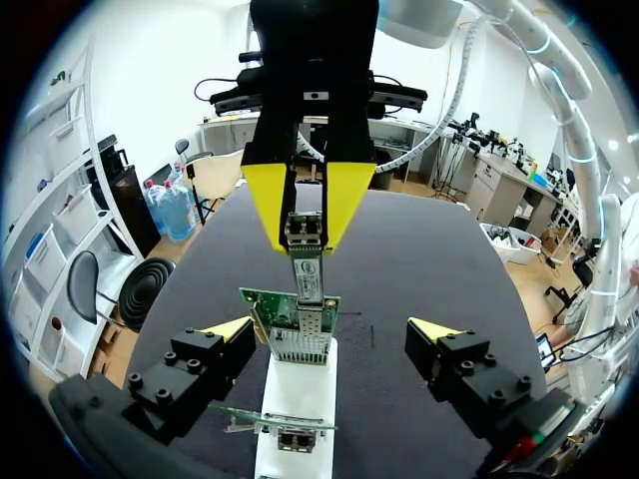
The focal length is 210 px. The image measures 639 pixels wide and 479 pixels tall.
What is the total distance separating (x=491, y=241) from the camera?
53.14 inches

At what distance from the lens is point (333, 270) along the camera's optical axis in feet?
1.106

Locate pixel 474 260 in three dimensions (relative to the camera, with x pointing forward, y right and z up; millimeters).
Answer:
(373, 313, -37)

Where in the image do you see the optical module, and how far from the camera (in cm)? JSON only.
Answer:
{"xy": [305, 244], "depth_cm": 10.1}

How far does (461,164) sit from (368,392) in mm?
2390

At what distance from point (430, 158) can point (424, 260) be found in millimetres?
2594

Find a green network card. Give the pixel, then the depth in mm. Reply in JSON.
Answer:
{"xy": [262, 304], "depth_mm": 134}

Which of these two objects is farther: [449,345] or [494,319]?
[494,319]

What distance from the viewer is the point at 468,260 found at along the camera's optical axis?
372mm

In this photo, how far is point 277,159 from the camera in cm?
10.7

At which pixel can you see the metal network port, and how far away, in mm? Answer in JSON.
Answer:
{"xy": [311, 320], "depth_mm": 138}

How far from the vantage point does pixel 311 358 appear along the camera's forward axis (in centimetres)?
19.2

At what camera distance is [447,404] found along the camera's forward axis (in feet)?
0.574

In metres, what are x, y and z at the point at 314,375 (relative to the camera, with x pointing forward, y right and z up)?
(0.198, -0.017, -0.145)

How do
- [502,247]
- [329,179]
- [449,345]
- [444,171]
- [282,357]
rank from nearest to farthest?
1. [449,345]
2. [329,179]
3. [282,357]
4. [502,247]
5. [444,171]

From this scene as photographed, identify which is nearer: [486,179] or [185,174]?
[185,174]

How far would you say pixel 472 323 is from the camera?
0.263 meters

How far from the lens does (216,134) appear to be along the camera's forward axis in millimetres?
2332

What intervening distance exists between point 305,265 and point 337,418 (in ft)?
0.637

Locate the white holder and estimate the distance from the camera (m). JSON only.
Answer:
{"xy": [300, 394], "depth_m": 0.179}

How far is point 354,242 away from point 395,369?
23.7 cm
